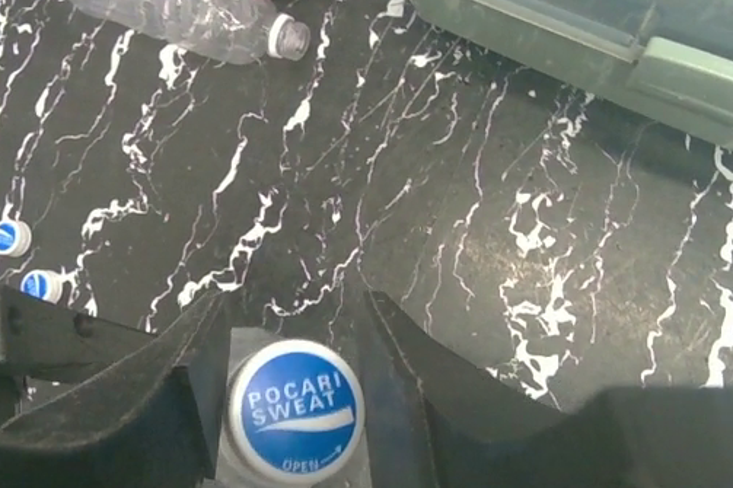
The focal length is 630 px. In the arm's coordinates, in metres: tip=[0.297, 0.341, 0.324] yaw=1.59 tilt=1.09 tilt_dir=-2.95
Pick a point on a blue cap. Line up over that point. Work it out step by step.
Blue cap: at (295, 395)
Where the gripper would land: (435, 330)
Offset right in the image ≈ 0.007 m, ignoring height (the point only appears left of the landing spot because of the viewpoint)
Offset up in the image ≈ -0.020 m
Image right, in the arm's axes = (cos(yaw), sin(yaw)) = (cos(1.59), sin(1.59)) = (-0.019, 1.000)
Image up, in the arm's axes = (-sin(yaw), cos(yaw)) = (-1.000, -0.019)
Move = offset right × image right + offset up × image up = 0.007 × (-0.019, 1.000) + (-0.020) × (-1.000, -0.019) = (0.020, 0.007) m
New position = tip + move = (0.297, 0.341) + (0.020, 0.007) = (0.317, 0.348) m
Length of the move = √(0.020² + 0.007²) = 0.021 m
Lined up already (within 0.02 m)? 0.021 ≥ 0.02, so no
